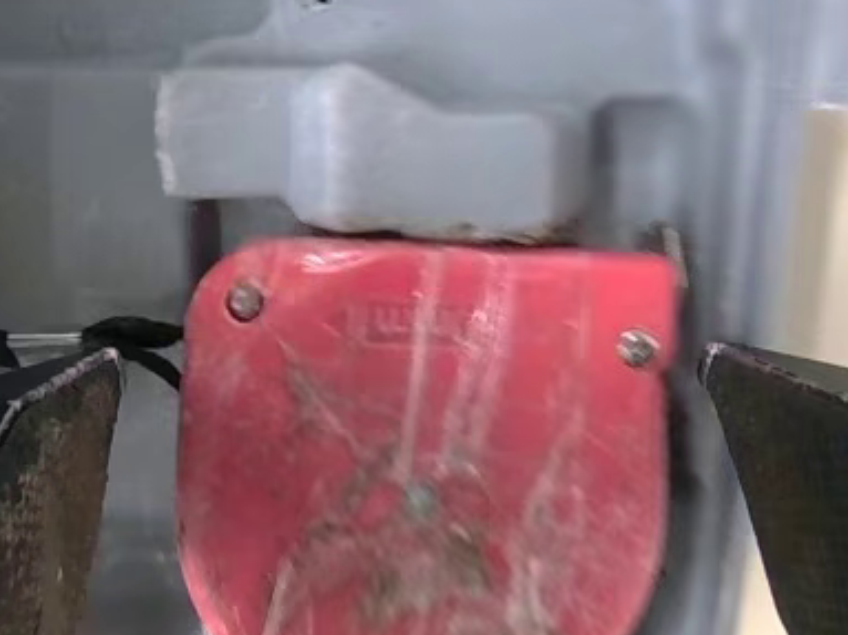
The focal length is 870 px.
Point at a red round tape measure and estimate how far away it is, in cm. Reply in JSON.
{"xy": [426, 483], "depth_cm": 9.5}
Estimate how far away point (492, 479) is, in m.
0.095
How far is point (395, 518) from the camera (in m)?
0.096
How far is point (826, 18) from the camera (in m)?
0.095
